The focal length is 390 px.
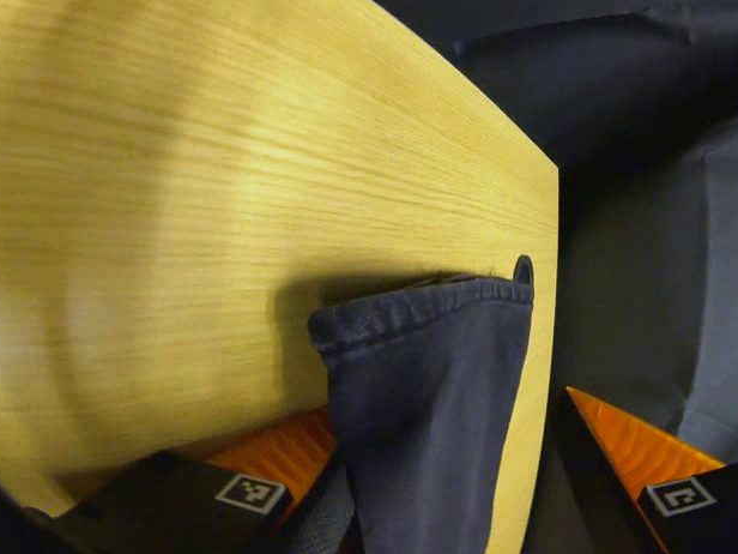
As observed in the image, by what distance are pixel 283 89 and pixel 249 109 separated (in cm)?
1.5

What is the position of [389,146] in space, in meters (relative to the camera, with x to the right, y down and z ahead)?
(0.007, -0.060, 0.148)

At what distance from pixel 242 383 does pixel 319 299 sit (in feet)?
0.140

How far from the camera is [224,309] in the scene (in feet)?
0.343

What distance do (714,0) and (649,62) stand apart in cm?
14.7

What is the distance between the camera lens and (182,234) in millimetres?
92

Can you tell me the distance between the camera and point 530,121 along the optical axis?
1.294ft

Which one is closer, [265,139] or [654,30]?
[265,139]

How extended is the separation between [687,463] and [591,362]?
34.4 centimetres

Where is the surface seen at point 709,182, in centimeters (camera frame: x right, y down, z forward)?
(33.3, -10.4, 25.8)

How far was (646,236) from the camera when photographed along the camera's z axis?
312mm

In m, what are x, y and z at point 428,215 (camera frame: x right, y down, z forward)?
(0.027, -0.033, 0.176)

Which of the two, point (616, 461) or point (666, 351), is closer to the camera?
point (616, 461)

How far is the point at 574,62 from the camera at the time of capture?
343 mm

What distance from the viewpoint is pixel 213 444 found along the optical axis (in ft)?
0.318

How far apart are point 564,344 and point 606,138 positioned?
0.271 meters

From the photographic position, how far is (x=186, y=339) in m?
0.096

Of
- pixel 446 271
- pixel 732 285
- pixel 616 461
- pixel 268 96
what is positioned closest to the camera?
pixel 616 461

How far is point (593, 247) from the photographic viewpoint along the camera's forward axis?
0.353m

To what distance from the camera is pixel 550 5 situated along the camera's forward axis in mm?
309

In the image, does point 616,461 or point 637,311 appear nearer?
point 616,461

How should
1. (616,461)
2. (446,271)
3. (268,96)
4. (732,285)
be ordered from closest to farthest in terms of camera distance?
(616,461)
(268,96)
(446,271)
(732,285)

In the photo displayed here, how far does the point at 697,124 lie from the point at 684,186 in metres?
0.086
